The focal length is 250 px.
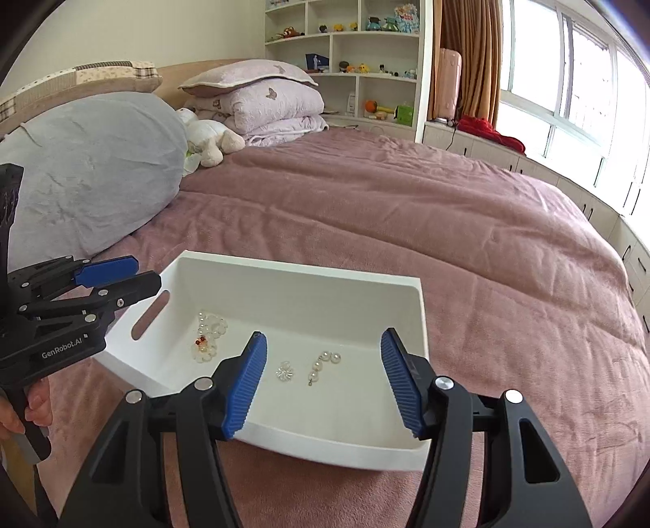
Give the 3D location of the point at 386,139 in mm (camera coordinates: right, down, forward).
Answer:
(320, -684, 1147)

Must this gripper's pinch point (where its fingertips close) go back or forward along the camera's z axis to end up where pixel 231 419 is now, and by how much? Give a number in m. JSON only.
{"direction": "back", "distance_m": 0.064}

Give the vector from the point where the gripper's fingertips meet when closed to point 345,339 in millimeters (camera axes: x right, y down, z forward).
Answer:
(23, 47, 166)

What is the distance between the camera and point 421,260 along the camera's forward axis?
1.310ft

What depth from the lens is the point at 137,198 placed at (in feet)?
1.45

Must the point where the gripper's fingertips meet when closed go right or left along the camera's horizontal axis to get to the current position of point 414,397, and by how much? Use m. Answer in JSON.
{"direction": "right", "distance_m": 0.029}

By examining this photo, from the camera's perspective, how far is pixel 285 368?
0.887 feet

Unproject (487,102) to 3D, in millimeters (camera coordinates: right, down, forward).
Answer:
(1256, -1303, 1293)

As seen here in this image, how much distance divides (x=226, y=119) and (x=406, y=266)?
100.1cm

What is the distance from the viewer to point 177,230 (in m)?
0.50

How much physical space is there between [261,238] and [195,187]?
39.3 centimetres

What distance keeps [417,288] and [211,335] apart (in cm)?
26.2

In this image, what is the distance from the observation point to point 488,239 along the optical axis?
425 mm

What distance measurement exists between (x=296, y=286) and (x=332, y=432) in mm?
159

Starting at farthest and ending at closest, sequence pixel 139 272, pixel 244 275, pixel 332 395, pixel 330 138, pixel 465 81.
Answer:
pixel 465 81
pixel 330 138
pixel 139 272
pixel 244 275
pixel 332 395

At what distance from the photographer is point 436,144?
4.763 feet

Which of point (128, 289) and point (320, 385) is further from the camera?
point (320, 385)

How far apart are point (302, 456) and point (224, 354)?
0.663ft

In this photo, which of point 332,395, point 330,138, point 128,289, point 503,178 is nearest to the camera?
point 128,289

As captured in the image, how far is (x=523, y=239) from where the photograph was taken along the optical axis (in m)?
0.42

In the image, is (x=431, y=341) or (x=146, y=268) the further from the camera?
(x=146, y=268)

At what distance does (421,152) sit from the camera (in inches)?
38.99

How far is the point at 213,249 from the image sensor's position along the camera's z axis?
0.45m

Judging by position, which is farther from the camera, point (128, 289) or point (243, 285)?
point (243, 285)

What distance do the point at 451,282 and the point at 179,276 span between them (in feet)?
1.30

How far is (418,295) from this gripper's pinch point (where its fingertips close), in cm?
13.0

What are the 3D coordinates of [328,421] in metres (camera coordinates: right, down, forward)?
(0.003, 0.154, 0.221)
